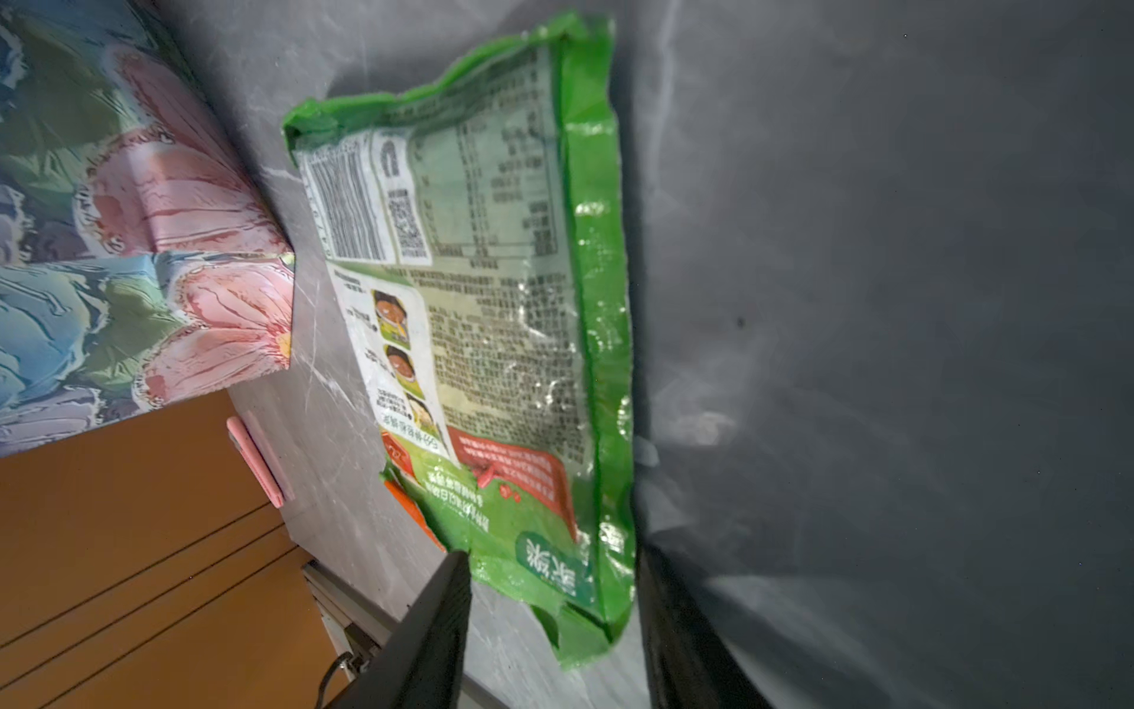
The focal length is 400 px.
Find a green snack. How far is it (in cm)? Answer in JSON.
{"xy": [462, 178], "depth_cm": 7.1}
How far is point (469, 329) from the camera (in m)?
0.086
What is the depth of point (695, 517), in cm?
8.1
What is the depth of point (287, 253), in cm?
19.6
